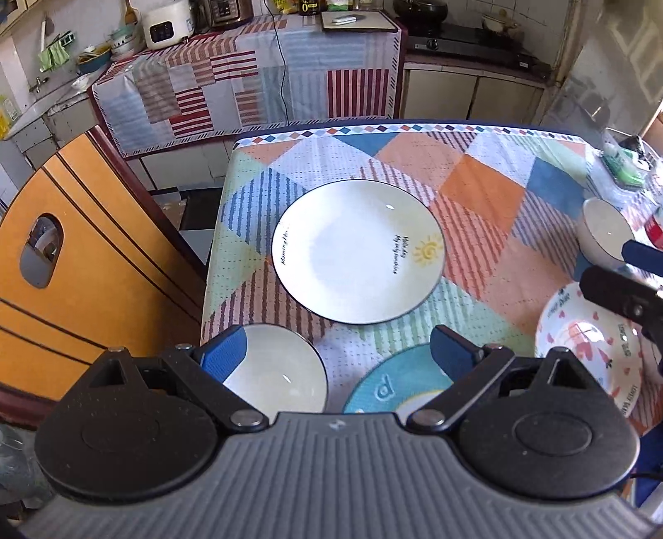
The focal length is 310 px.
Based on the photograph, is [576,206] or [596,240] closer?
[596,240]

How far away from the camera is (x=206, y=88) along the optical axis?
3.453 feet

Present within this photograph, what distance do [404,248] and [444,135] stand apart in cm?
28.2

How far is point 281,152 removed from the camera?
0.50 meters

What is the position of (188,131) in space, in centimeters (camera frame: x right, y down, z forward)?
(-66.2, -56.0, 120.4)

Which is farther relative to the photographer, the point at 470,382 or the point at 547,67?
the point at 547,67

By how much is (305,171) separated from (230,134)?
985 millimetres

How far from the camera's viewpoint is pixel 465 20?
1.17 meters

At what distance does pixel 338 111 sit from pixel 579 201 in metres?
1.05

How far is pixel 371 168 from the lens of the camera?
0.47 meters

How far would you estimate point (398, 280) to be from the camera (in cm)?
34.8

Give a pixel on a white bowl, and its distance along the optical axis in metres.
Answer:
(278, 377), 0.274 metres

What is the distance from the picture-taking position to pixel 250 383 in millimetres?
269

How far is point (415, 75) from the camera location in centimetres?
109.6

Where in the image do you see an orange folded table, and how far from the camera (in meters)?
(83, 265), 0.299 meters

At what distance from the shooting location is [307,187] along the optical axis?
449 millimetres

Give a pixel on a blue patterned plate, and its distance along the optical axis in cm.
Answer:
(394, 386), 27.9 cm

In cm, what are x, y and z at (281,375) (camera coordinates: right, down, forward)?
(-5.0, 11.3, 27.3)

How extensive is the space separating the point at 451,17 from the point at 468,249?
1522mm

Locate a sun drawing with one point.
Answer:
(429, 251)

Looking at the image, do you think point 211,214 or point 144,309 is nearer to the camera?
point 144,309
